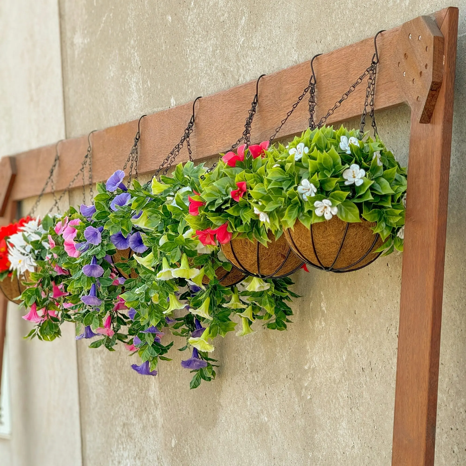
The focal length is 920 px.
The real width of the wooden bracket at (419, 64) is roughly 0.12 m.
Measured in 3D, the distance from the black metal chain at (78, 173) to the white flower cluster at (23, 247) is 0.40 m.
The true length of the wooden bracket at (419, 64), not its pixel size, is 0.26 m.
For the hanging basket at (335, 244) versus the white flower cluster at (23, 247), closer to the camera is the hanging basket.
In real life, the hanging basket at (335, 244) is about 0.23 m long.
